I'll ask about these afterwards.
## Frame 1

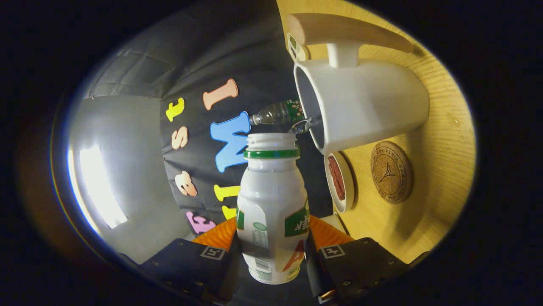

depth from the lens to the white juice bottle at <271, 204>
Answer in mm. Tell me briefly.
It's about 79mm away.
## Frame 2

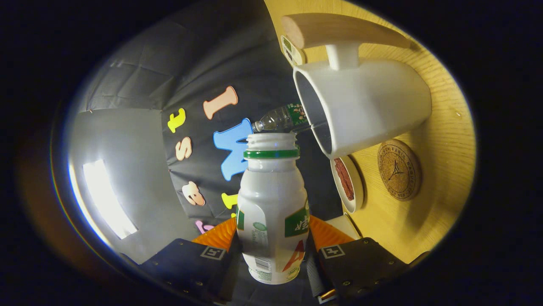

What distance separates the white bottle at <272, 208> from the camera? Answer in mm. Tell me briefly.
Its depth is about 79mm.
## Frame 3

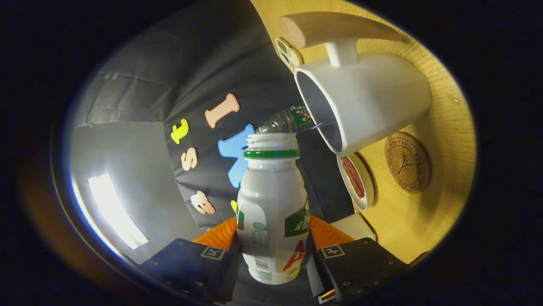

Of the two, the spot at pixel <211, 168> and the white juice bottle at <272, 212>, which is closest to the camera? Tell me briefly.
That would be the white juice bottle at <272, 212>.
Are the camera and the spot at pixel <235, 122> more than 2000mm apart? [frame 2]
nope
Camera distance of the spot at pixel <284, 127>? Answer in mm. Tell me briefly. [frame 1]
Approximately 724mm.
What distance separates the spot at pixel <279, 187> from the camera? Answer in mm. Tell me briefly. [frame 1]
About 83mm.
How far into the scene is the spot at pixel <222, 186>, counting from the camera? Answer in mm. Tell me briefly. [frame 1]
It's 847mm away.
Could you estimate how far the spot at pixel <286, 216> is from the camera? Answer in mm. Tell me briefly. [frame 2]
Estimated at 80mm.
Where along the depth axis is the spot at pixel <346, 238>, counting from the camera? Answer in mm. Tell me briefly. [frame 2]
Somewhere near 76mm.
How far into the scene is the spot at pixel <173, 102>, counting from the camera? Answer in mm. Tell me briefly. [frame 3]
Depth: 793mm.
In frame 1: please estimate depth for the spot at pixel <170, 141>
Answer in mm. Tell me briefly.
It's about 893mm away.
